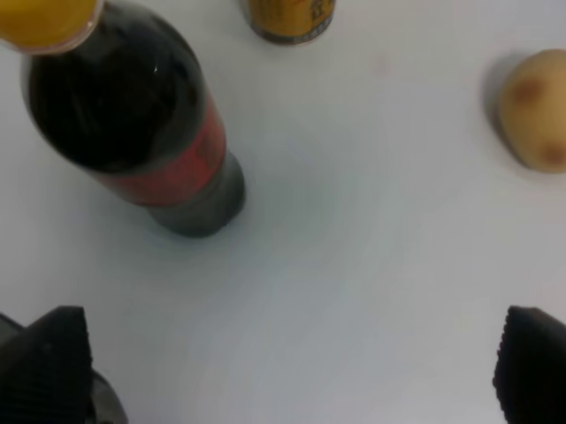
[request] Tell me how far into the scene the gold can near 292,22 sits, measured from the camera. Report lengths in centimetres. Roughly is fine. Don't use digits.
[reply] Thirty-four centimetres.
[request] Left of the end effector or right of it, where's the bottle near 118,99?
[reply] Left.
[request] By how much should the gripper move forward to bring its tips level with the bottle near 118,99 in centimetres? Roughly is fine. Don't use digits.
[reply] Seven centimetres.
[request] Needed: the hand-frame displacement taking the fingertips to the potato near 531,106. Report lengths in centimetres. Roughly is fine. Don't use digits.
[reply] Right by fifteen centimetres, up by one centimetre, forward by twenty-two centimetres.
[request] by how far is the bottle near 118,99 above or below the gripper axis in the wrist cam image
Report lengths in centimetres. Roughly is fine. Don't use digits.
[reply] Up by four centimetres.
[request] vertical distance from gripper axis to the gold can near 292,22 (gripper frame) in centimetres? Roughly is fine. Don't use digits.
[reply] Up by six centimetres.
